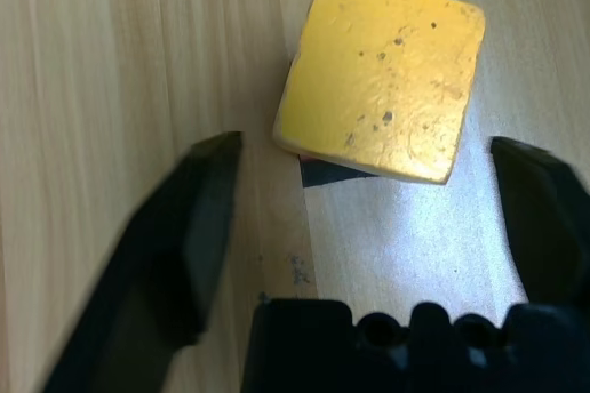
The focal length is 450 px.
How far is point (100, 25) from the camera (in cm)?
21.4
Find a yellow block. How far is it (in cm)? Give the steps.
Pixel: (381, 75)
Edges: (295, 55), (468, 100)
Apparent size = √((468 − 295)² + (100 − 55)²) = 179 px
Real size ≈ 3.7 cm
Distance from the camera = focal length × real size ÷ apparent size = 450 × 3.7 ÷ 179 = 9.3 cm
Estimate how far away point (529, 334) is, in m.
0.063
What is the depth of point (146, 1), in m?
0.217
